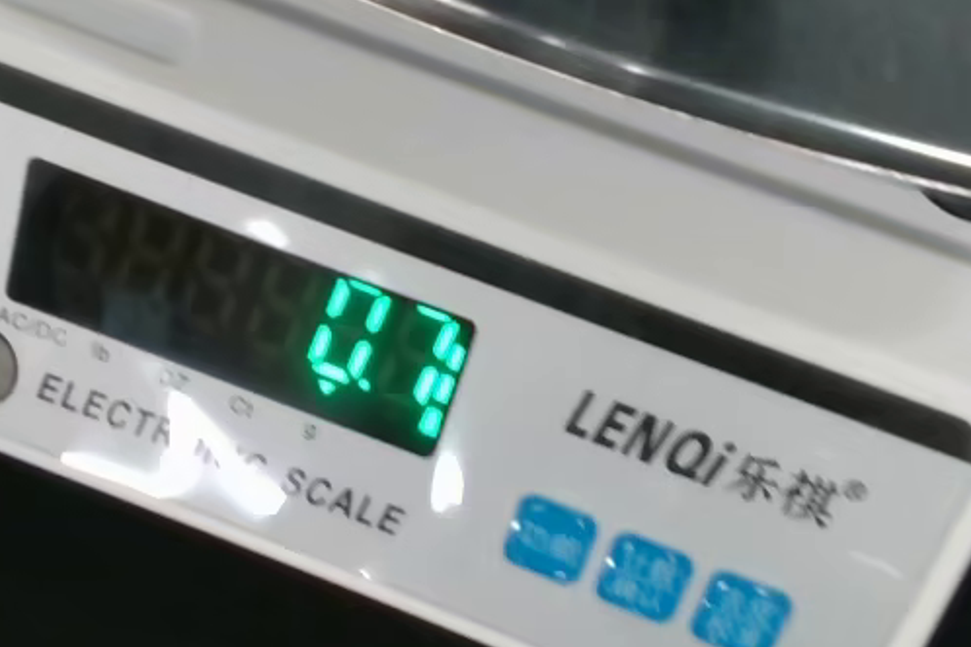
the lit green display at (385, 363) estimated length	7.6 centimeters
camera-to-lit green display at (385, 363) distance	19.1 centimeters
